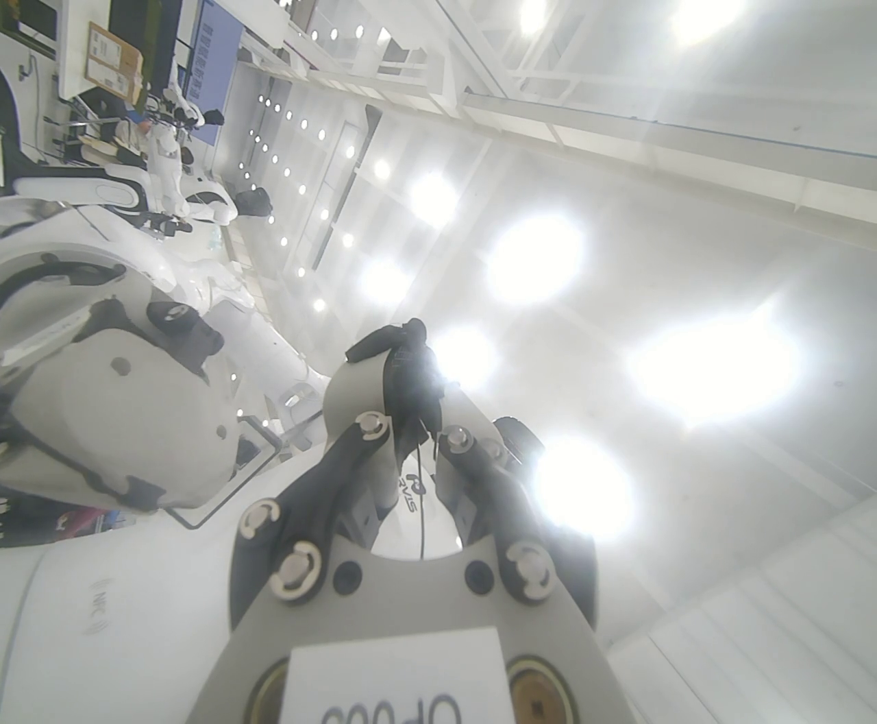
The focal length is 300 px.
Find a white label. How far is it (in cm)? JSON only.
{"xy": [449, 677], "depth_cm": 5.1}
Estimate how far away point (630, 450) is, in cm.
337.2
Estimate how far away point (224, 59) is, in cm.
476.7
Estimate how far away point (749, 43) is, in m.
2.460
